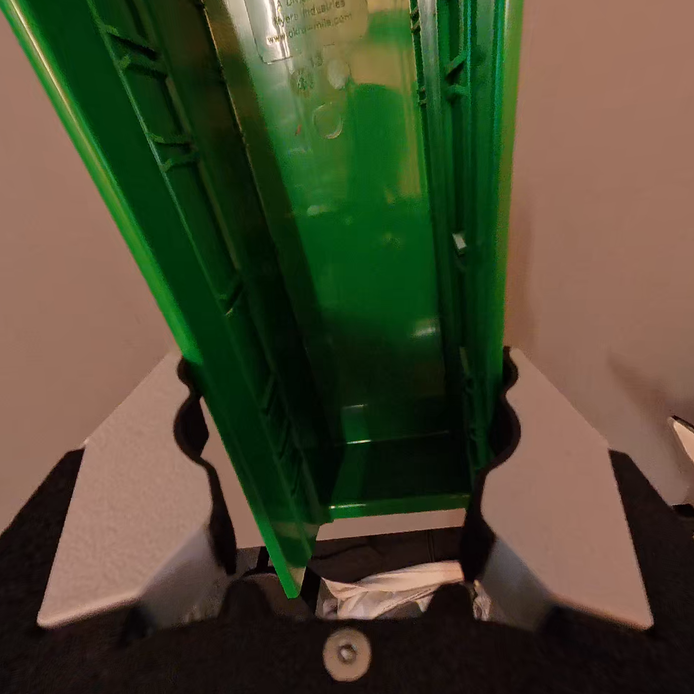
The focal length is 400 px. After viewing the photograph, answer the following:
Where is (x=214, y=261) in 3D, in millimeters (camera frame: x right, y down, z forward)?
(-46, -28, 142)

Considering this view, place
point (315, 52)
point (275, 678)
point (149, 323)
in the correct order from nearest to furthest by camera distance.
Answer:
point (275, 678) < point (315, 52) < point (149, 323)

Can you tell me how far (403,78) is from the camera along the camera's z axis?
0.528 feet

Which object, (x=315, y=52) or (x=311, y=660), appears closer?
(x=311, y=660)

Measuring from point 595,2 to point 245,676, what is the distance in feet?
1.037

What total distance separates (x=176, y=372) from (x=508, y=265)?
0.246m

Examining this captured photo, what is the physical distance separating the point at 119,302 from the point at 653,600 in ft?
1.158

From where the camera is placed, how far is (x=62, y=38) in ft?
0.320

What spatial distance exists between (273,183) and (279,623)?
0.563ft

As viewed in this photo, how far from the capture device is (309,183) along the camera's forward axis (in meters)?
0.180

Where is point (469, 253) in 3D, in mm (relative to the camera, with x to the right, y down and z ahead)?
(40, -29, 132)

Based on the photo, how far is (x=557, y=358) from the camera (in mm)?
315

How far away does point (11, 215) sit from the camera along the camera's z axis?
0.294 metres

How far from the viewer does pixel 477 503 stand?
0.235 feet

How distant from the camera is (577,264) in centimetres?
28.3

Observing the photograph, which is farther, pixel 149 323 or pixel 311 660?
pixel 149 323

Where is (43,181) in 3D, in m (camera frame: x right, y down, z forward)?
(-0.206, -0.109, 0.283)

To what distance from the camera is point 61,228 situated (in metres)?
0.296

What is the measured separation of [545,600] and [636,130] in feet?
0.946

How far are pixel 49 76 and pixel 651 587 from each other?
6.02 inches

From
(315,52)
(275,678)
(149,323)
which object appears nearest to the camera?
(275,678)

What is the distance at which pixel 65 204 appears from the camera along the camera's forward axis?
0.947 feet
